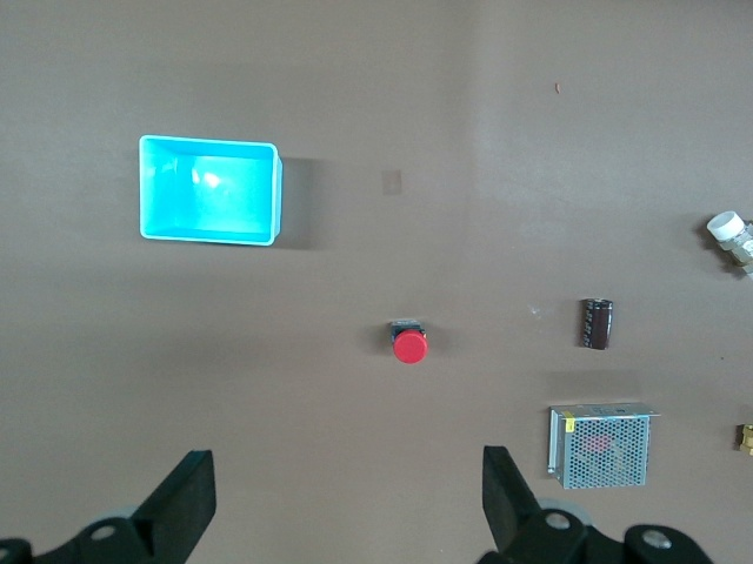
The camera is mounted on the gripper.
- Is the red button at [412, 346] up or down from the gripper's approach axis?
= down
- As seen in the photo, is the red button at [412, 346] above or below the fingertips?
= above
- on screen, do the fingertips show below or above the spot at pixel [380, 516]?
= above
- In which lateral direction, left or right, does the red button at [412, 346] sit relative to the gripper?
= right
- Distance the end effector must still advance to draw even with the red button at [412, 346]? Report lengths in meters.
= 0.357
